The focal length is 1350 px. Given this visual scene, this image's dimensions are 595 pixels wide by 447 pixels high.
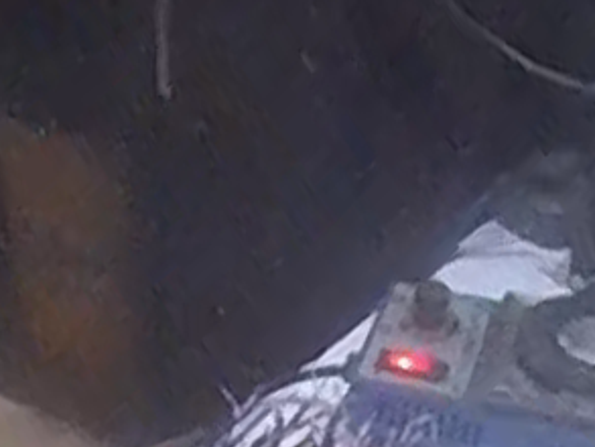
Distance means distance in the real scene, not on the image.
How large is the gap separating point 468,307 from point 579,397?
78mm

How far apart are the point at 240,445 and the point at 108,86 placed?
2.612 ft

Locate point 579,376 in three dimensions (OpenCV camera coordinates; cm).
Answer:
(12.7, 7.0, 62.5)

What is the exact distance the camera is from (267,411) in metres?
0.599

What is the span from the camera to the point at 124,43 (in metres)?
1.250

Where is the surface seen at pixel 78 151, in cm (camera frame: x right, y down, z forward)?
(-22.1, -7.3, 135.0)

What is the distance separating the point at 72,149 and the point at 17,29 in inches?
6.60

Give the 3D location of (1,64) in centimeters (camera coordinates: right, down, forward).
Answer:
(-28.3, -15.3, 127.5)

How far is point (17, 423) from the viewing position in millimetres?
1480

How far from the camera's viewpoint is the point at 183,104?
51.29 inches

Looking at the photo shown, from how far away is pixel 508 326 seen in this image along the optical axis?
2.155 feet

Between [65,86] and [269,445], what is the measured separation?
78.3 cm

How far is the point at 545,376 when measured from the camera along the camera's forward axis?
0.626 m

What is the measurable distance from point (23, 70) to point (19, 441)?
1.430 feet

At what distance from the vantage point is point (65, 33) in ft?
4.030

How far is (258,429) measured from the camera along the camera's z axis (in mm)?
590

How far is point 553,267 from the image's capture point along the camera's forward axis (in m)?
0.783
